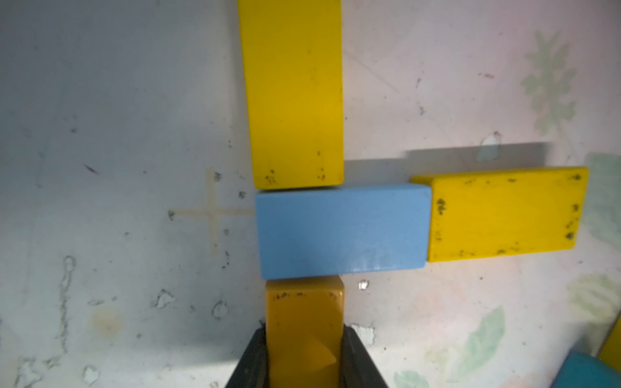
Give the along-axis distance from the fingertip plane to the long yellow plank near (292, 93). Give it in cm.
1.1cm from the fingertips.
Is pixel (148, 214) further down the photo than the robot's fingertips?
No.
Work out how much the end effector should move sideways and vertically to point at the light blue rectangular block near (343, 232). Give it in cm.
Slide 1.3cm right and 4.8cm up.
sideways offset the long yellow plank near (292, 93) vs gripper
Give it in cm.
About 0.4cm left.
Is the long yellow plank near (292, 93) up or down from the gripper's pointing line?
Move the gripper up.
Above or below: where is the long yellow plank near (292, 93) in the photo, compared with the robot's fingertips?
The long yellow plank near (292, 93) appears above the robot's fingertips in the photo.
